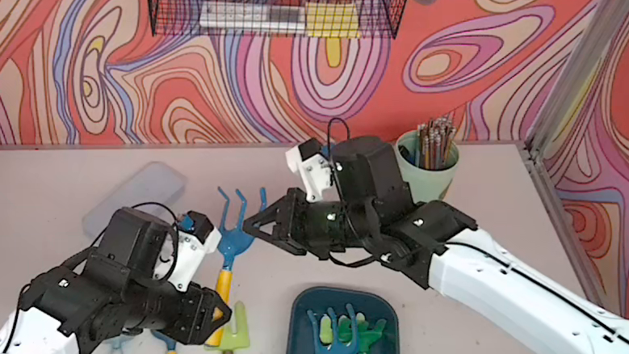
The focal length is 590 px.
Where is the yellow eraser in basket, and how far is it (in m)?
(342, 14), 0.927 m
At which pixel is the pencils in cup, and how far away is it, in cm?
(435, 136), 99.5 cm
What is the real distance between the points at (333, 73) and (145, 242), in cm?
67.2
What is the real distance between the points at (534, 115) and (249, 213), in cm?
76.5
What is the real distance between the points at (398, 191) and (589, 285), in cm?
66.6
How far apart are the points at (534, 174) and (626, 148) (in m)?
0.232
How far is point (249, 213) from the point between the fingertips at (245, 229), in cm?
2.2
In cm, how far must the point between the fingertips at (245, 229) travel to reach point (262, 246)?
4.1
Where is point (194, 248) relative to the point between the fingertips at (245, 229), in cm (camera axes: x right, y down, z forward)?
-6.4, 2.0, -7.9
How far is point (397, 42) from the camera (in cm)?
111.8
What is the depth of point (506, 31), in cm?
106.6
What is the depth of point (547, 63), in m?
1.124
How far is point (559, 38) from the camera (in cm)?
107.7
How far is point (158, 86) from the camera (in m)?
1.159
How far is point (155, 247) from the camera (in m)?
0.620
